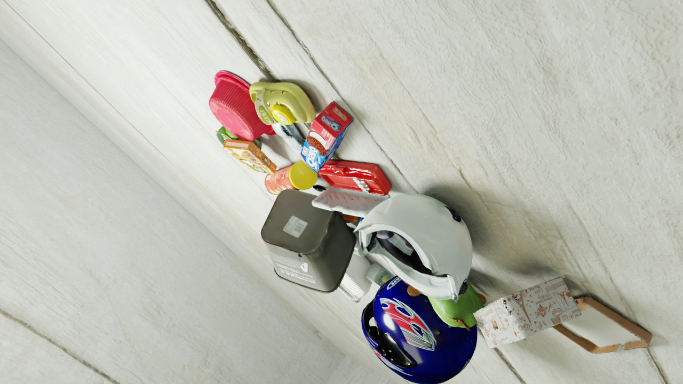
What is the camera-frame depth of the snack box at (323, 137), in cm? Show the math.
Edge pixels: (340, 107), (306, 165)
Physical span across the view ≈ 13.5 cm
Span in the image = sqrt((340 - 306)^2 + (165 - 107)^2) = 67 px
Focal length ≈ 490 px
Distance from the camera = focal length * physical span / span in the image = 490 * 13.5 / 67 = 98.7 cm
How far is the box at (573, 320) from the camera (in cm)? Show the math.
Edge pixels: (477, 324), (650, 333)
Physical span across the view ≈ 32.7 cm
Span in the image = sqrt((650 - 477)^2 + (333 - 324)^2) = 173 px
Distance from the camera = focal length * physical span / span in the image = 490 * 32.7 / 173 = 92.6 cm
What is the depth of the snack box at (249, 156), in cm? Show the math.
Edge pixels: (229, 139), (272, 173)
Physical span across the view ≈ 13.7 cm
Span in the image = sqrt((272 - 229)^2 + (173 - 139)^2) = 55 px
Distance from the camera = focal length * physical span / span in the image = 490 * 13.7 / 55 = 122.1 cm
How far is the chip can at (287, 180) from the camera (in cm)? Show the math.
Edge pixels: (267, 191), (314, 171)
Physical span across the view ≈ 13.3 cm
Span in the image = sqrt((314 - 267)^2 + (191 - 171)^2) = 51 px
Distance from the camera = focal length * physical span / span in the image = 490 * 13.3 / 51 = 127.8 cm
